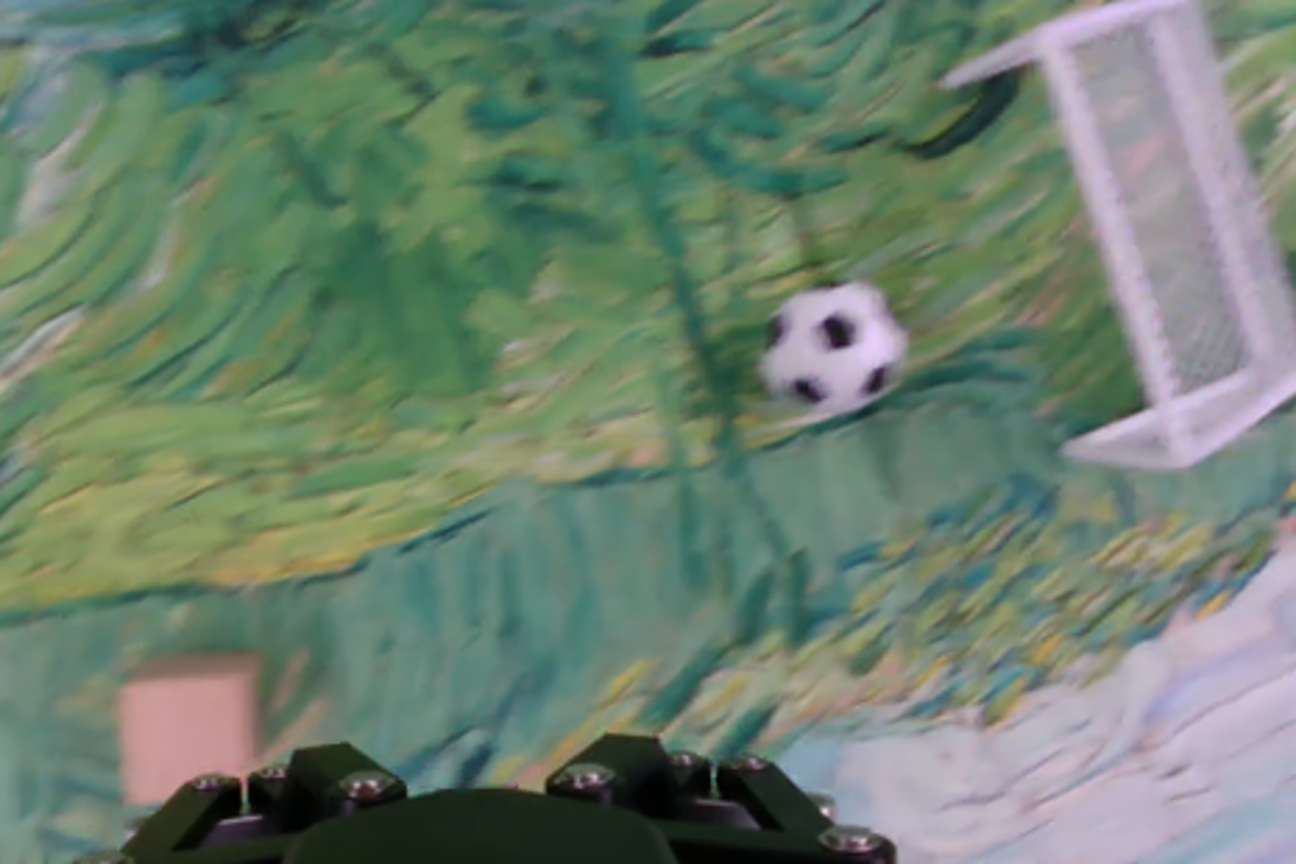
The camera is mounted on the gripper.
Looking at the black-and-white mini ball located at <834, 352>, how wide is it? about 3.7 centimeters
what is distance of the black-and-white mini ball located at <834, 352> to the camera about 32.6 centimeters
